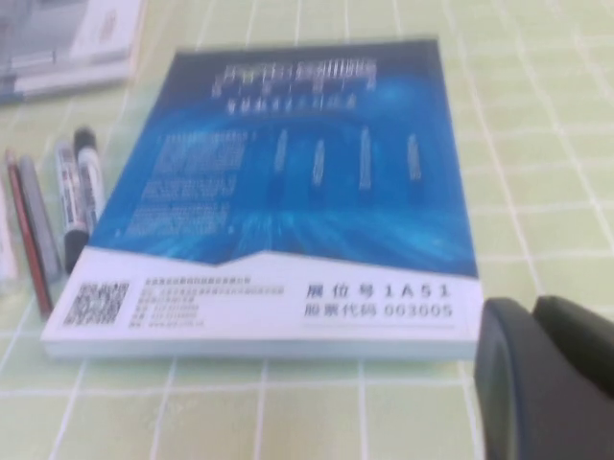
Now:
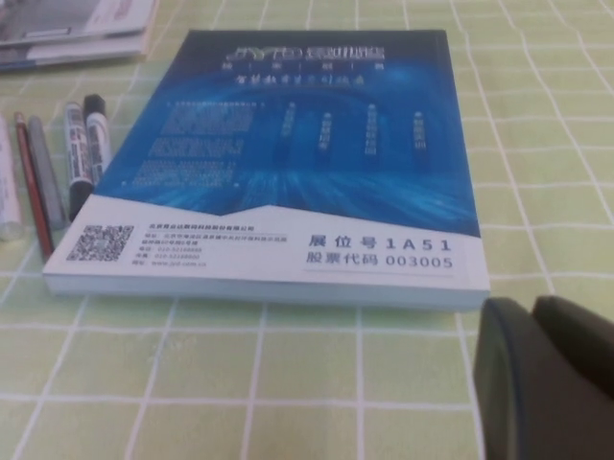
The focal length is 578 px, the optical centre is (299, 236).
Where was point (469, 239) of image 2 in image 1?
[468, 282]
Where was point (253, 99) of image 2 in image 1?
[244, 128]
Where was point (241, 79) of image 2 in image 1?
[231, 105]
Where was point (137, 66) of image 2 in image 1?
[126, 92]
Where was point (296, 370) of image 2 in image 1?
[300, 428]
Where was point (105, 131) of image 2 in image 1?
[97, 170]
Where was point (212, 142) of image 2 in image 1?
[204, 182]
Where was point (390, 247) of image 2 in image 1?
[389, 295]
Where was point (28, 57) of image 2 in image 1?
[15, 88]
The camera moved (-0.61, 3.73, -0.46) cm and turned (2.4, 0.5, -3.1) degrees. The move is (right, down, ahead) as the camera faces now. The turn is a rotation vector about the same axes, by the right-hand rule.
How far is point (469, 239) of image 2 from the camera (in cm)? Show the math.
Same point in image 1: (468, 282)
Lens distortion: small
Corrected for the turn = (468, 282) rotated by (-2.4, -0.5, 3.1) degrees = (460, 315)
Disparity in y = 315 - 239 = 76 px
Pixels from centre = 315 - 236 = 79 px
Depth = (focal length * move down - pixels from centre * move ahead) / disparity = (578 * 3.73 - 79 * (-0.46)) / 76 = (2155.94 - (-36.34)) / 76 = 2192.28 / 76 = 28.8 cm
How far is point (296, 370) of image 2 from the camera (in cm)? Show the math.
Same point in image 1: (300, 428)
Lens distortion: small
Corrected for the turn = (300, 428) rotated by (-2.4, -0.5, 3.1) degrees = (284, 455)
Disparity in y = 455 - 370 = 85 px
Pixels from centre = 455 - 236 = 219 px
Depth = (focal length * move down - pixels from centre * move ahead) / disparity = (578 * 3.73 - 219 * (-0.46)) / 85 = (2155.94 - (-100.74)) / 85 = 2256.68 / 85 = 26.5 cm
